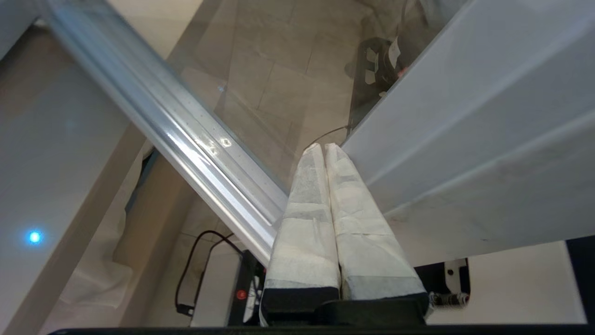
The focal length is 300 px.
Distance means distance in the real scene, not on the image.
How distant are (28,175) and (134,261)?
0.497 m

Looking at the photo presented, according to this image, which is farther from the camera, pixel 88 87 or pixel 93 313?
pixel 93 313

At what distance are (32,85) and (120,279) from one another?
1.624ft

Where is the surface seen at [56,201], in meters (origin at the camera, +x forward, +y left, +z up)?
(0.279, 0.222, -0.028)

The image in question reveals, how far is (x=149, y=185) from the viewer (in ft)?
2.603

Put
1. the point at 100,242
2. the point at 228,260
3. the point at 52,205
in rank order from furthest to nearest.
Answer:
the point at 228,260
the point at 100,242
the point at 52,205

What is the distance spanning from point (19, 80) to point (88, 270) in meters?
0.404

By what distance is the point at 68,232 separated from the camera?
0.274 m

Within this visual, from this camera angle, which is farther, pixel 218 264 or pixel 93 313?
pixel 218 264

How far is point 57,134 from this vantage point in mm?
303

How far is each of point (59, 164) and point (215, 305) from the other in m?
0.829

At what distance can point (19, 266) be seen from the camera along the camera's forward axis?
252mm

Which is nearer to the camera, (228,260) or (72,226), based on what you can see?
(72,226)

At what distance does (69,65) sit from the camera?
33.7cm

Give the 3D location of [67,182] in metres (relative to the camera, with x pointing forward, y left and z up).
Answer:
(0.289, 0.219, -0.011)

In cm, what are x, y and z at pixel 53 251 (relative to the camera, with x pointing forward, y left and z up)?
(26.3, 21.2, -7.1)

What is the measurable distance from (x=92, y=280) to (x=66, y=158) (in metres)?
0.405

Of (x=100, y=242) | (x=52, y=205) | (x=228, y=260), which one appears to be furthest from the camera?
(x=228, y=260)

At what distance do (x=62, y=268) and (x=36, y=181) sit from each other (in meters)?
0.085

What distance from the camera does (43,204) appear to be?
275 mm

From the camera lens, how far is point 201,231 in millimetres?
1165

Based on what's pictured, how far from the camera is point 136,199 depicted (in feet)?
2.497

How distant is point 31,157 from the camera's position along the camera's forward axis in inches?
11.32
